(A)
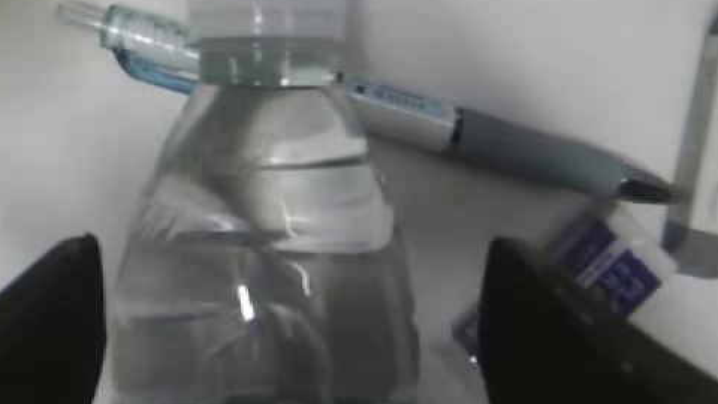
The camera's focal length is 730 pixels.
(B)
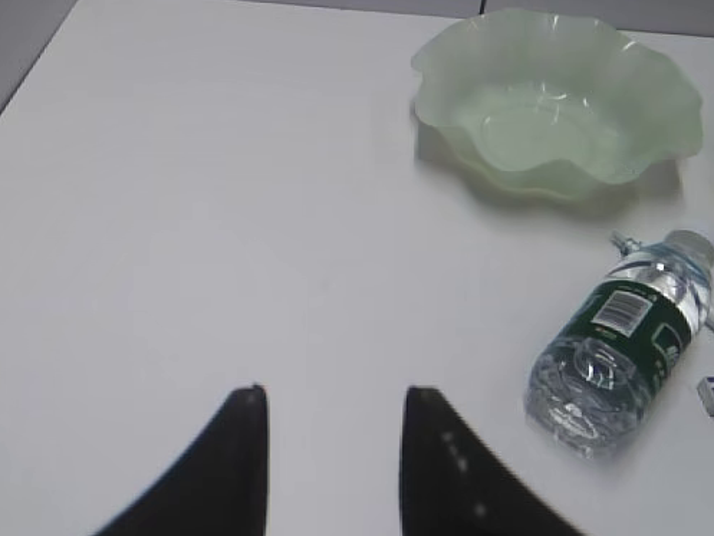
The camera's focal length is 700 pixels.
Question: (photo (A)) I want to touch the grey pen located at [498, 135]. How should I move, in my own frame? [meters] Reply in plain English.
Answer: Go 0.047 meters to the right, 0.008 meters up and 0.053 meters forward.

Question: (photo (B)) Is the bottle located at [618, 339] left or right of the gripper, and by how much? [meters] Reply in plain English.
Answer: 0.151 meters to the right, approximately.

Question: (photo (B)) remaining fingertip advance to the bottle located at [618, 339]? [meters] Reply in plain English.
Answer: The bottle located at [618, 339] is 0.229 meters ahead.

